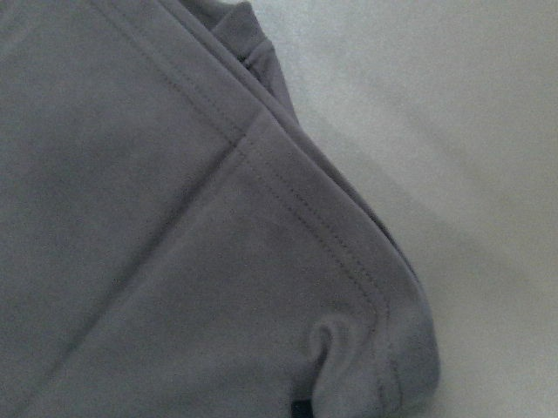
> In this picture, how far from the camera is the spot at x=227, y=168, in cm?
17.0 centimeters
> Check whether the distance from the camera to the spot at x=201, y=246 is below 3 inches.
No
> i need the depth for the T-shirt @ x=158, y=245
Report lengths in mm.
171 millimeters
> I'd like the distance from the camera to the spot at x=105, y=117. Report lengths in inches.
6.9 inches
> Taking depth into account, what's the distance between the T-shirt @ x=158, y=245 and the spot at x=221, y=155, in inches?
1.8 inches
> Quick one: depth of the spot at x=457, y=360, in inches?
6.2 inches
